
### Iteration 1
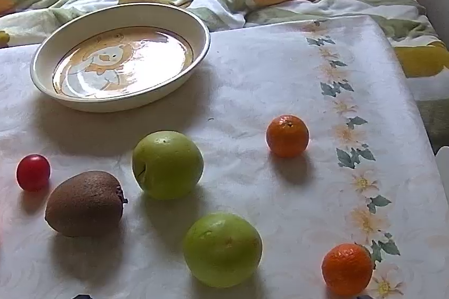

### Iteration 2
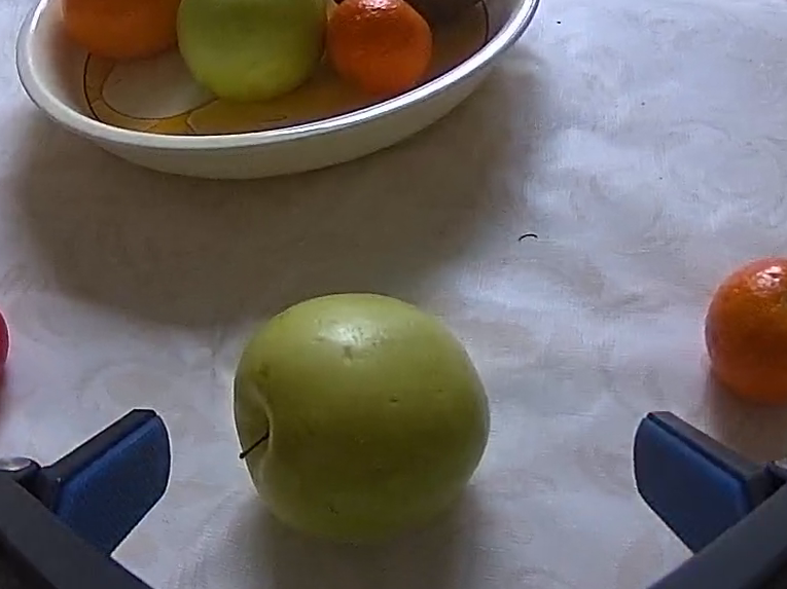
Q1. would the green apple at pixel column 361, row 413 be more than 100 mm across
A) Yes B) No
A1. B) No

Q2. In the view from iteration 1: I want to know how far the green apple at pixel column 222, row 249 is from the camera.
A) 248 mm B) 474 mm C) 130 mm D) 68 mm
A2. A) 248 mm

